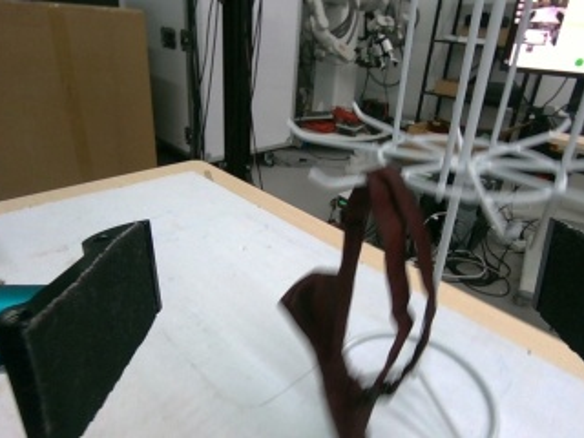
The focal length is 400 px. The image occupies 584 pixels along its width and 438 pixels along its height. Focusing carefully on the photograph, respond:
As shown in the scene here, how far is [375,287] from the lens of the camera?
1.485 feet

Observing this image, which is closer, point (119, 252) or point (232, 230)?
point (119, 252)

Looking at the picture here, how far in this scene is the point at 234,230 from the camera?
550 mm

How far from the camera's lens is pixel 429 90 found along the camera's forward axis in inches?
125.85

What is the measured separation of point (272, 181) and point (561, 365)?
2292 millimetres

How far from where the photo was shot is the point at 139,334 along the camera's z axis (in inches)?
3.32

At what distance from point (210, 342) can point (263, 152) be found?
2554mm

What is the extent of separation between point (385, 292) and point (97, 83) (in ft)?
6.273

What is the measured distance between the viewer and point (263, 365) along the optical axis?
34.4cm

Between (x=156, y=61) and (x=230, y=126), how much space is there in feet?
3.968

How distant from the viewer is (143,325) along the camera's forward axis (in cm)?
8.6

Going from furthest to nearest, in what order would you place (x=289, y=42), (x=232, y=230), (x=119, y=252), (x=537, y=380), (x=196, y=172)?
(x=289, y=42) > (x=196, y=172) > (x=232, y=230) > (x=537, y=380) > (x=119, y=252)

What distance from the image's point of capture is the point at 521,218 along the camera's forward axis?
7.263 feet

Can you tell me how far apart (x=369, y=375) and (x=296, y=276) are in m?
0.157

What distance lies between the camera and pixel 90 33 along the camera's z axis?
1.797 meters

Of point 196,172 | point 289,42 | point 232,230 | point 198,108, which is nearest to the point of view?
point 232,230

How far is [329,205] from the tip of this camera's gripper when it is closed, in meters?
2.226

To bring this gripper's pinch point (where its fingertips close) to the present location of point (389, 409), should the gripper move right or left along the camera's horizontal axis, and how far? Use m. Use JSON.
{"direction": "right", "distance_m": 0.065}

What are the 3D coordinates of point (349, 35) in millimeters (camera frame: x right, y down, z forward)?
(452, -1437, 3084)

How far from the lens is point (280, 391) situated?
321 millimetres

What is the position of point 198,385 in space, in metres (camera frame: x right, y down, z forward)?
(-0.076, 0.135, 0.322)

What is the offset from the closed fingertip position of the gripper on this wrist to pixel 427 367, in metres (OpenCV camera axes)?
(0.109, 0.126, 0.237)

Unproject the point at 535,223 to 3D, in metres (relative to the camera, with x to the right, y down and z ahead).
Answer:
(1.319, 0.025, 2.100)

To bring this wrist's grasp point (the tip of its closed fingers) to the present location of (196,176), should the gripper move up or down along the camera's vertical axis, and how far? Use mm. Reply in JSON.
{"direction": "up", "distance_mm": 84}

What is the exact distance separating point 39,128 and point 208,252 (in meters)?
1.701

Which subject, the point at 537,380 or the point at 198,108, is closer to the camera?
the point at 537,380

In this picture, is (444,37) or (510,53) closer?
(510,53)
